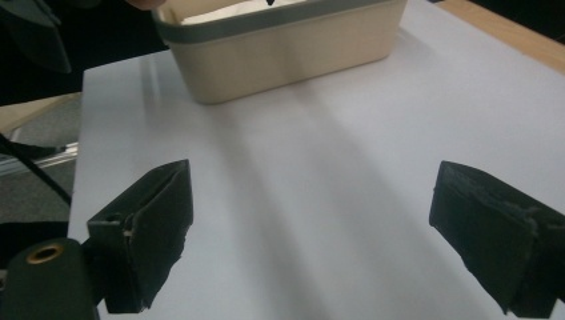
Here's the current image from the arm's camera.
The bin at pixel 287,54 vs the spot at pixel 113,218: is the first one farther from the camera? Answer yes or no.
yes
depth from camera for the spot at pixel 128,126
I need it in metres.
0.296
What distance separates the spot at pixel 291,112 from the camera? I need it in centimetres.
29.3
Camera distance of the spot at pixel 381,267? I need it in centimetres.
19.0
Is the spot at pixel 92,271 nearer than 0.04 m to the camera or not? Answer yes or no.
no
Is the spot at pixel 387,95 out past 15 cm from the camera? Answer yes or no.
yes
